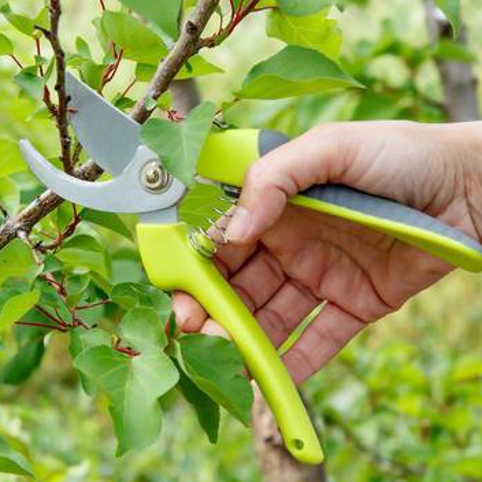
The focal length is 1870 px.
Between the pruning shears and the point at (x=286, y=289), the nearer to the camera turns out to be the pruning shears.
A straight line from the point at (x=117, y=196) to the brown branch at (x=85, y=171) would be 2.2cm long.
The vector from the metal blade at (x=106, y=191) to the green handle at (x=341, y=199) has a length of 10.8cm.
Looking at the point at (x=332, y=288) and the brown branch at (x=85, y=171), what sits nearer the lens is the brown branch at (x=85, y=171).
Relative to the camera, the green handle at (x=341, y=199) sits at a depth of 80.2cm.
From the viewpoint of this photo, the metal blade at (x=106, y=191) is 76.7cm away.
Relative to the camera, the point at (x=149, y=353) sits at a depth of 71.8cm.
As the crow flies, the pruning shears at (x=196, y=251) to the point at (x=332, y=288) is 14.4cm.
